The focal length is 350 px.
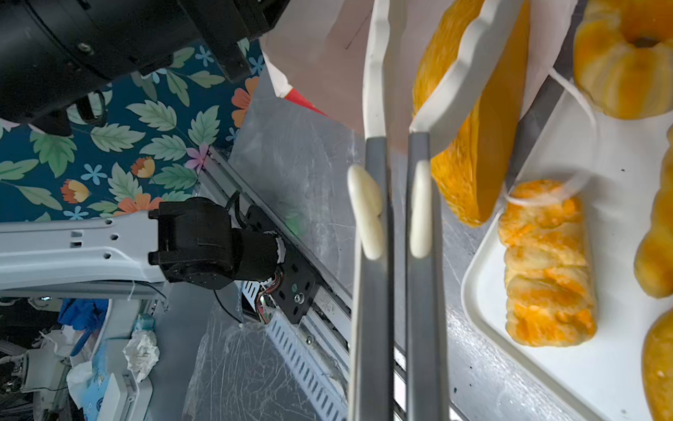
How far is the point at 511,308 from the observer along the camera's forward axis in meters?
0.232

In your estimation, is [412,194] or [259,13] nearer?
[412,194]

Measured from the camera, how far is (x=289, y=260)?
1.603 ft

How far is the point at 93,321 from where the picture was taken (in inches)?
33.40

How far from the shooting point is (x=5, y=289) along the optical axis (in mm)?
395

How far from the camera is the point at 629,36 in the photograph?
207 millimetres

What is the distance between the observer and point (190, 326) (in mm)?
674

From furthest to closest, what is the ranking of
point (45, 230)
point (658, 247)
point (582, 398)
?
point (45, 230), point (582, 398), point (658, 247)

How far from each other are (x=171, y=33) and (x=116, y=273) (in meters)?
0.294

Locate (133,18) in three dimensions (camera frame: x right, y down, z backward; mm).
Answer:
(-92, -83, -190)

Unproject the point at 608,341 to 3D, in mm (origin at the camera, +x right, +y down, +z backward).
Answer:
(191, 86, -212)

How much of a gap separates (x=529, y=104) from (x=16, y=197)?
2.458ft

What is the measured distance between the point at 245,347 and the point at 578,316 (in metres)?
0.458

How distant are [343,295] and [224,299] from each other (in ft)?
0.889

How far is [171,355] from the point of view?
710 millimetres

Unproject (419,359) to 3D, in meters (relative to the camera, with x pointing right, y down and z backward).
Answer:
(0.019, 0.032, -0.075)

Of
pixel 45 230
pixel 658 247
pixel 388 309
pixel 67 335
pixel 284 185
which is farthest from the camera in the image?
pixel 67 335

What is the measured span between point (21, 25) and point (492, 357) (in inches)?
13.40

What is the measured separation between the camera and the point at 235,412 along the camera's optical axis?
521 mm

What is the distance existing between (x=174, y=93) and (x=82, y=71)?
0.538m

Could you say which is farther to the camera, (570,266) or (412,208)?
(570,266)

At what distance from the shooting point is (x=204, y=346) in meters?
0.622
